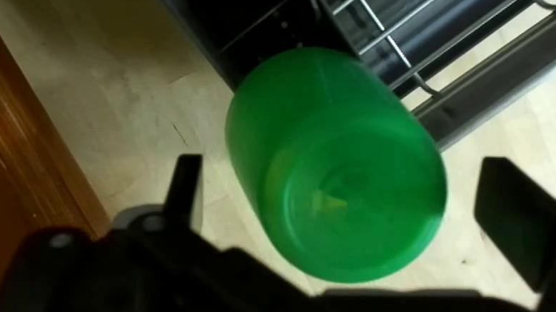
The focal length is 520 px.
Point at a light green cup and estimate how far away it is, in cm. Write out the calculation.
Position in the image: (335, 156)
Edges: (263, 224), (403, 106)
Size in the image = sqrt((403 - 263)^2 + (224 - 106)^2) = 183 px
Real size ≈ 5.6 cm
Distance = focal length * real size / size in the image = 520 * 5.6 / 183 = 15.9 cm
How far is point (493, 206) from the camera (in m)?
0.149
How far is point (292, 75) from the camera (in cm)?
19.7
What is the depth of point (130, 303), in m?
0.116
